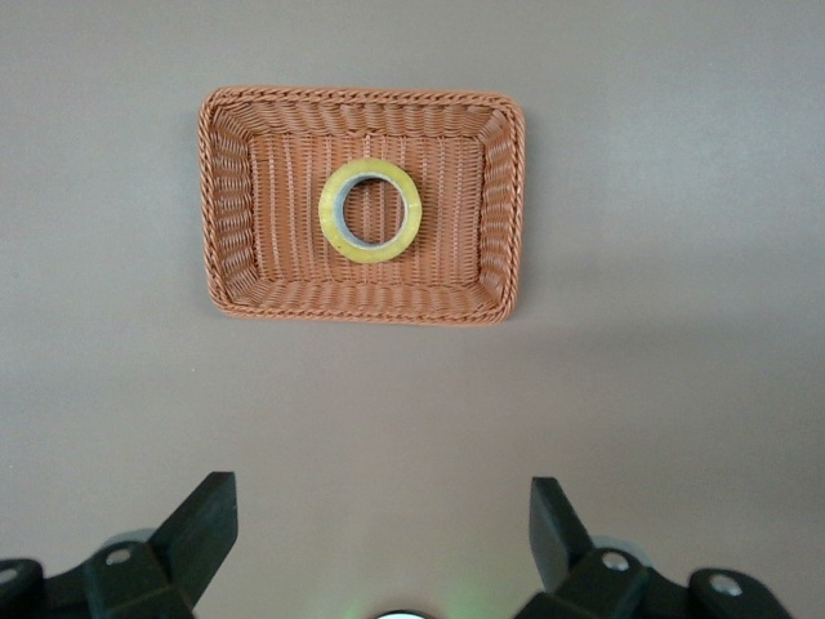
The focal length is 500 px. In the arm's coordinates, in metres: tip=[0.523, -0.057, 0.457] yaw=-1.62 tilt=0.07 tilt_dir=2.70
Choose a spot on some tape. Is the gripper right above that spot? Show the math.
Tape: at (359, 170)
Spot straight below the gripper: (417, 315)
Gap right in the image: about -0.059 m
Gap up in the image: about 0.159 m
Image right, in the arm's axes = (cos(yaw), sin(yaw)) = (cos(-1.62), sin(-1.62)) = (-0.049, -0.999)
Image up, in the arm's axes = (-sin(yaw), cos(yaw)) = (0.999, -0.049)
Move = gap right * image right + gap up * image up = -0.059 * (-0.049, -0.999) + 0.159 * (0.999, -0.049) = (0.162, 0.051) m
Goal = tip + move = (0.523, -0.057) + (0.162, 0.051) = (0.685, -0.006) m
Length of the move = sqrt(0.162^2 + 0.051^2) = 0.170 m
Lined up (within 0.02 m)? 0.170 >= 0.02, so no
